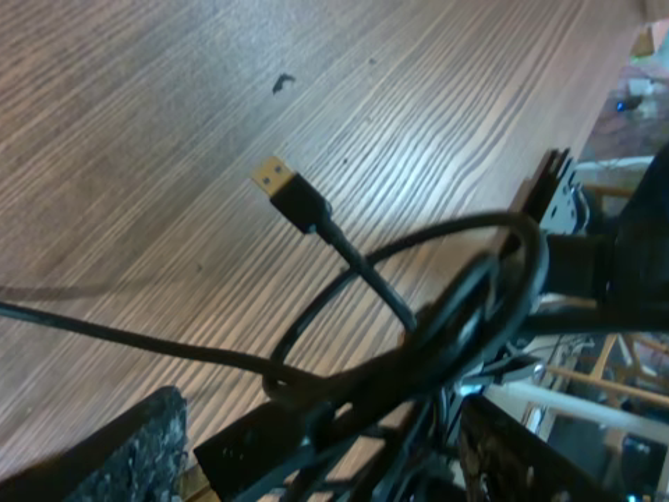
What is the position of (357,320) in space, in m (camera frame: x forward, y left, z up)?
(0.335, -0.017, -0.051)

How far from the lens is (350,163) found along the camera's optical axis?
317mm

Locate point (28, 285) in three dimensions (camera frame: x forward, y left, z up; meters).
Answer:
(0.195, 0.135, -0.015)

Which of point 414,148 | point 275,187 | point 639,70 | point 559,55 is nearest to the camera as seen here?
point 275,187

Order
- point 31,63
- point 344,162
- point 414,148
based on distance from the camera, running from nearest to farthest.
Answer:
1. point 31,63
2. point 344,162
3. point 414,148

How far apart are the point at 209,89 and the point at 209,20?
0.120ft

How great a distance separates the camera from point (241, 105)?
0.844 ft

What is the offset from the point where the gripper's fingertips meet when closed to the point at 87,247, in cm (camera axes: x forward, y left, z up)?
(11.5, 11.4, 3.6)

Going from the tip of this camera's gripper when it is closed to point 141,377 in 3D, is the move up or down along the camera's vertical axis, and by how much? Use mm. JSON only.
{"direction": "down", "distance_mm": 31}

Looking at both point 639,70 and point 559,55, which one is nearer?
point 559,55

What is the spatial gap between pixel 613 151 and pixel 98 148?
2.662 m

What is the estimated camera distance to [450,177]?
39.8 centimetres

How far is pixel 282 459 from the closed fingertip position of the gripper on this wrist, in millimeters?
13

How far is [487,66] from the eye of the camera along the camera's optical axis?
421 mm

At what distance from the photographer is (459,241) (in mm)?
416

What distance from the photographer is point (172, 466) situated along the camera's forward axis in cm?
8.7

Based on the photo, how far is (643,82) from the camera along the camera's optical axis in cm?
213.9

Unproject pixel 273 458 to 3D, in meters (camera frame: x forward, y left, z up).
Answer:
(0.093, 0.013, -0.043)

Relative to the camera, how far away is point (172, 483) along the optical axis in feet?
0.284

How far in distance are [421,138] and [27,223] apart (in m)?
0.279

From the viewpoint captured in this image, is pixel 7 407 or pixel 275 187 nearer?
pixel 275 187

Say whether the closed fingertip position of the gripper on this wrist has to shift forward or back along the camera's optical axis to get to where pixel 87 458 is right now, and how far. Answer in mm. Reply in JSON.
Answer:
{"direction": "back", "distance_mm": 33}

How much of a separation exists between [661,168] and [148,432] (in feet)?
6.378

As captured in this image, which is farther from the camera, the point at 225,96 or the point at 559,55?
the point at 559,55

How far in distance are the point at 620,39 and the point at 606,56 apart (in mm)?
61

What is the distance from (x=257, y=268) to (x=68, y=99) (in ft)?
0.425

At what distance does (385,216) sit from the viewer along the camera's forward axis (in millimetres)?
347
